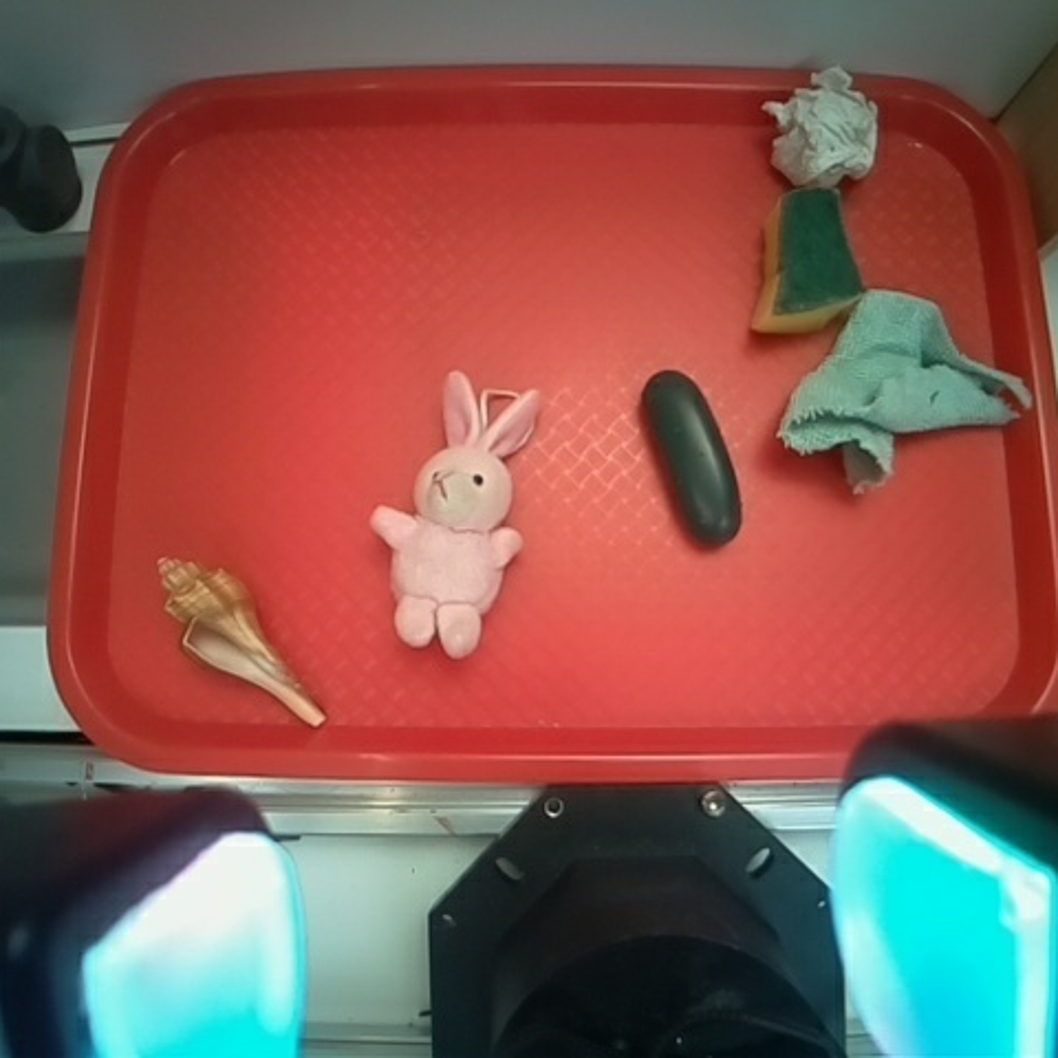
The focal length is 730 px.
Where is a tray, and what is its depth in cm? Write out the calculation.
Position in the image: (300, 245)
Opposite edges: (564, 69), (564, 781)
Apparent span = 781 − 69 = 712 px
Physical span ≈ 29.8 cm
Depth = focal length × physical span / apparent span = 730 × 29.8 / 712 = 30.6 cm
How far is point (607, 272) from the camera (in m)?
0.31
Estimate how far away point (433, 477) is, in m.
0.28
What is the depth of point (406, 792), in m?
0.28
